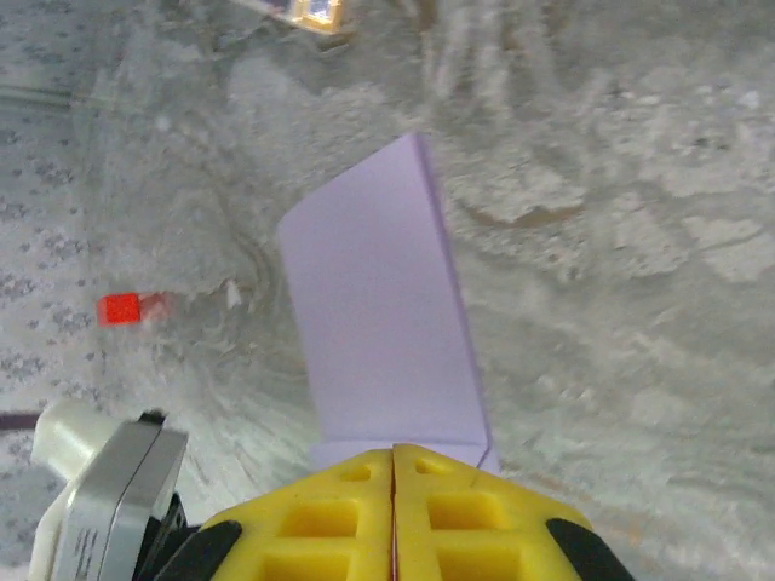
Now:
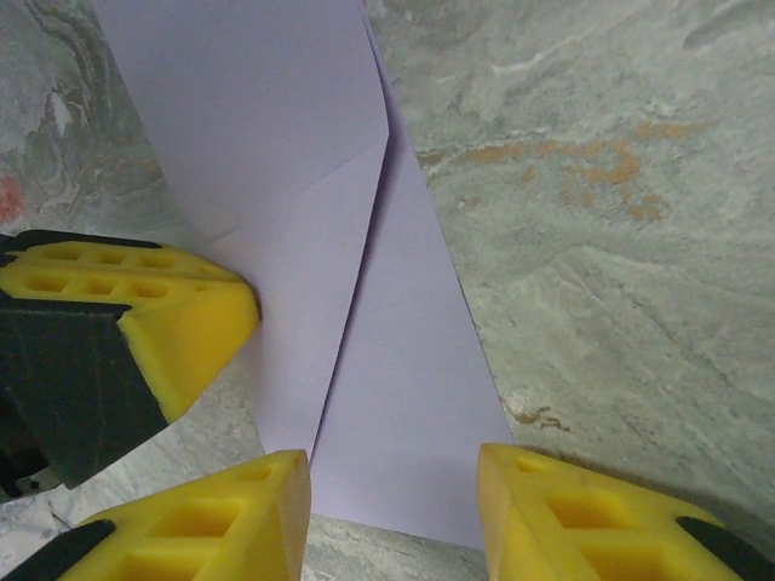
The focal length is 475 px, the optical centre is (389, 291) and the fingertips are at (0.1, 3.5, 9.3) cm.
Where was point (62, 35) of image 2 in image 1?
[248, 251]
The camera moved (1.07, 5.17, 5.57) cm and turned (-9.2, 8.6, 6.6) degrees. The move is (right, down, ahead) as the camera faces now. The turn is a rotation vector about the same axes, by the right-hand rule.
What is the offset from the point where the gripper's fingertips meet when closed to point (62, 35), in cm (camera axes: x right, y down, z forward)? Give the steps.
Match in image 1: (248, 251)
Lens distortion: small
Corrected for the turn = (248, 251) rotated by (9.2, -8.6, -6.6) degrees = (153, 190)
Shift in y = 190 − 35 = 155 px
Pixels from centre = 190 − 291 = -101 px
Depth = (focal length × move down − pixels from centre × move ahead) / shift = (475 × 5.17 − (-101) × 5.57) / 155 = (2455.75 − (-562.57)) / 155 = 3018.32 / 155 = 19.5 cm
Right of the camera ≈ -13.6 cm
Down from the camera ≈ -10.6 cm
Offset = (right, down, depth) − fingertips = (-13.6, -10.6, 19.5) − (0.1, 3.5, 9.3) = (-13.7, -14.1, 10.2) cm
Between the fingers? no
